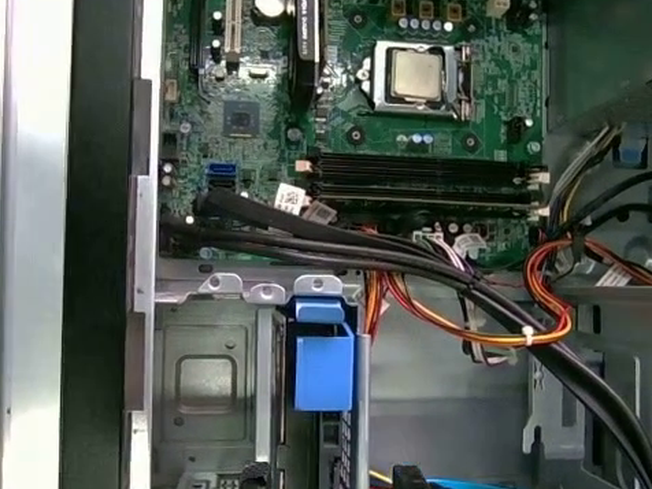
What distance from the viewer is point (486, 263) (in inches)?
13.89

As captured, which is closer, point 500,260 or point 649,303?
point 649,303

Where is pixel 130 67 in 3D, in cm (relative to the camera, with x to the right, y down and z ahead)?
(-6.2, -5.6, 17.2)

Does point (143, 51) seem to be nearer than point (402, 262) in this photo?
Yes

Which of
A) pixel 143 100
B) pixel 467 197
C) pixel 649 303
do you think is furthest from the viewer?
pixel 467 197

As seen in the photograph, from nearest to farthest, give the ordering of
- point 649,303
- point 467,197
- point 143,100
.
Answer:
point 143,100 < point 649,303 < point 467,197

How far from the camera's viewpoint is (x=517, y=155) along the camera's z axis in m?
0.360

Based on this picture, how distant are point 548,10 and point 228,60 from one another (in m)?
0.218

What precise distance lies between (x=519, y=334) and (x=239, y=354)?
0.546 ft

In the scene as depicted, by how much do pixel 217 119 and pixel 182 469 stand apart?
21.6 cm

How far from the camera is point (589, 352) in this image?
0.308 meters

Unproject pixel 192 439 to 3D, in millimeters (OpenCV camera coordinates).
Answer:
(-83, 121, 326)

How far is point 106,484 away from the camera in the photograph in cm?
16.0

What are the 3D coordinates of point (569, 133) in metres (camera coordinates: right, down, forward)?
(0.164, -0.075, 0.376)

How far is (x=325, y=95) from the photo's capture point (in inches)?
13.52

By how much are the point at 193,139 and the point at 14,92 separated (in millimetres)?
119

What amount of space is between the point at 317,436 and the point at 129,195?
106 millimetres

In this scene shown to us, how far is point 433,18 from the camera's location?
35.5cm

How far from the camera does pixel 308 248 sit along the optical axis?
262 mm

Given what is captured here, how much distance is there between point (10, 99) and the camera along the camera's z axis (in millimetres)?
332

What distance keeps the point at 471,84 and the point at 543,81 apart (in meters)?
0.052

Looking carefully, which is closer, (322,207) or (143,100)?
(143,100)

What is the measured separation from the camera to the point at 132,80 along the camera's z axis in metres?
0.173
